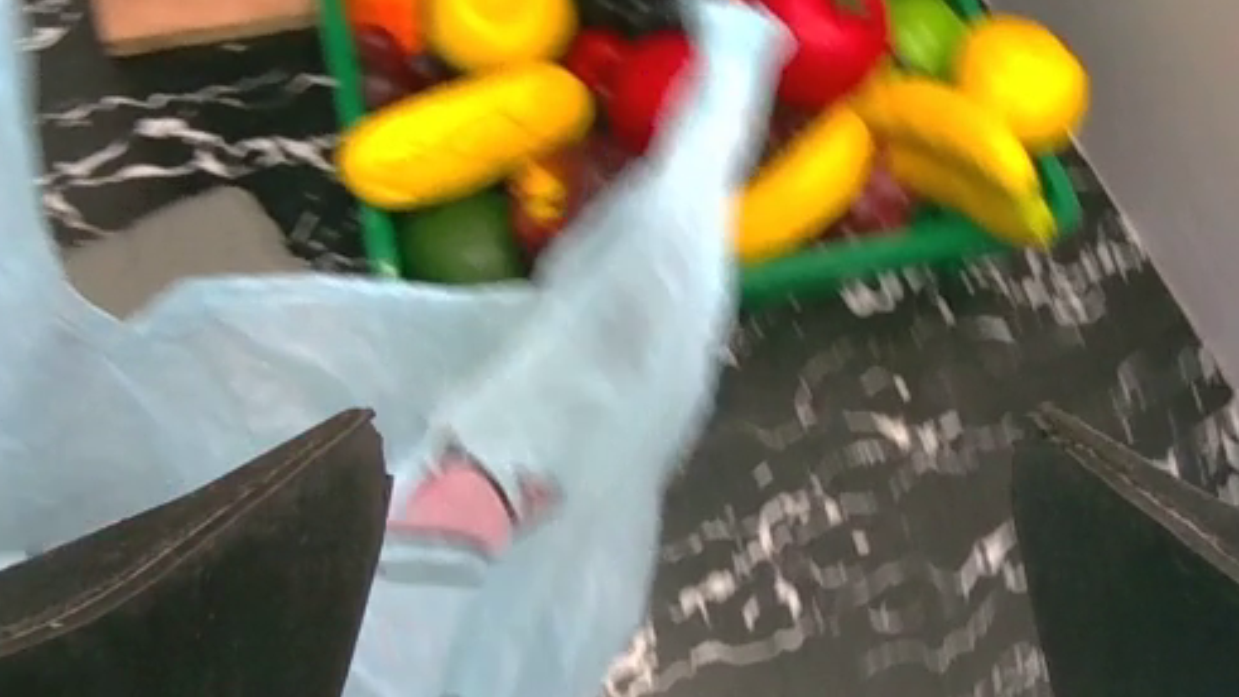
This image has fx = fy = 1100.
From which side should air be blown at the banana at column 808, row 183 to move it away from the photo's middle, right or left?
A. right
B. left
B
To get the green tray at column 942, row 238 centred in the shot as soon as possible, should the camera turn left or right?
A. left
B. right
B
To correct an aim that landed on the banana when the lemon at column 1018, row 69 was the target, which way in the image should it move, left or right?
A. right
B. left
A
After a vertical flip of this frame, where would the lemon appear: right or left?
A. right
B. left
A
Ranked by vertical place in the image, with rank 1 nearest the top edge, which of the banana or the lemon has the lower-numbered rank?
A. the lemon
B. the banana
A
